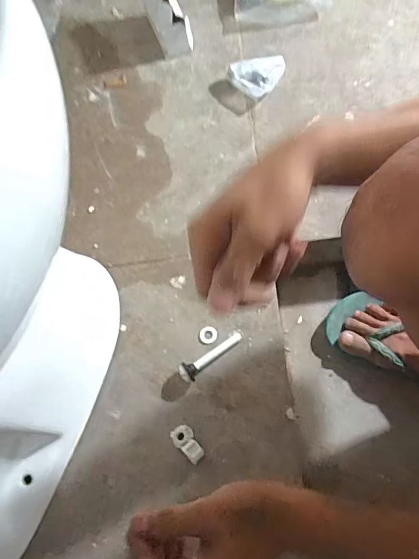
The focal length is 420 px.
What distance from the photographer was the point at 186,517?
0.30 metres

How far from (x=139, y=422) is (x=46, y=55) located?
1.255ft

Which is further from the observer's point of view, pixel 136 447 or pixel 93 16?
pixel 93 16

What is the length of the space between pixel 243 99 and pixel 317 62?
14.4 cm

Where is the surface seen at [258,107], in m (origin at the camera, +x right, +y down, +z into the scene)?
(0.082, -0.267, 0.632)

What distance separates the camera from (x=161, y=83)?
68.8 centimetres

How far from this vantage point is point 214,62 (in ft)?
2.26

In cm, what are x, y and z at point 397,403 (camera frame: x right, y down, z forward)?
(26.3, 17.0, 55.0)

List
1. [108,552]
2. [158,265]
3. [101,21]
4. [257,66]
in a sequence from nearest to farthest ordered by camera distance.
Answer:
[108,552]
[158,265]
[257,66]
[101,21]

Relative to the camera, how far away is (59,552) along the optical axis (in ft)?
1.56

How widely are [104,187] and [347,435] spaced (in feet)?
1.60

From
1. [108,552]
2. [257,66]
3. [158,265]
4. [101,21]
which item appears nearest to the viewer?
[108,552]

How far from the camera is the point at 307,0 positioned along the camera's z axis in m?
0.68

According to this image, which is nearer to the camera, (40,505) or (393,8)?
(40,505)

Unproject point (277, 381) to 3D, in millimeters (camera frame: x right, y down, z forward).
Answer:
(87, 122, 501)

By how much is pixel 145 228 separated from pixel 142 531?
1.251 feet

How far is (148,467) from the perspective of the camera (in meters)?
0.48

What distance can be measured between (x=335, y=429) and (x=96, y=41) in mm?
740

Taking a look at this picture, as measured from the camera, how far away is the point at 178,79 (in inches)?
26.96

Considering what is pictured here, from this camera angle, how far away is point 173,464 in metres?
0.48

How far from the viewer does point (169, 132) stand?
2.138 ft

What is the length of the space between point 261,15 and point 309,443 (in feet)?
2.24

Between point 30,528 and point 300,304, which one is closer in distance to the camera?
point 30,528
